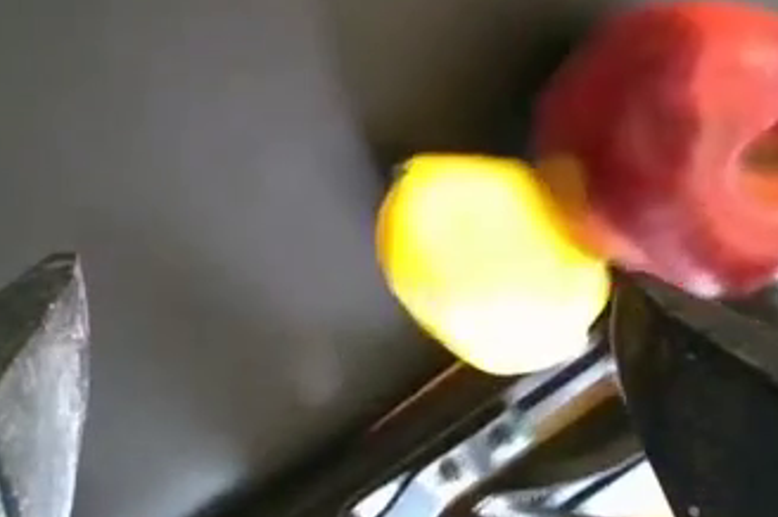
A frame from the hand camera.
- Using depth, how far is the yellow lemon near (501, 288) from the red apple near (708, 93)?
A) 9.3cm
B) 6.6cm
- B) 6.6cm
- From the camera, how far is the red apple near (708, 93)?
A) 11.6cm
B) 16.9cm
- B) 16.9cm
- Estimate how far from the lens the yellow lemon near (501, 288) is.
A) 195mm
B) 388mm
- A) 195mm
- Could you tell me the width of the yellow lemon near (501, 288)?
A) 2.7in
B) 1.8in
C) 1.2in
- B) 1.8in
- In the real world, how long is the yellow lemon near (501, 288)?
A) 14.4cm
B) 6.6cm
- B) 6.6cm
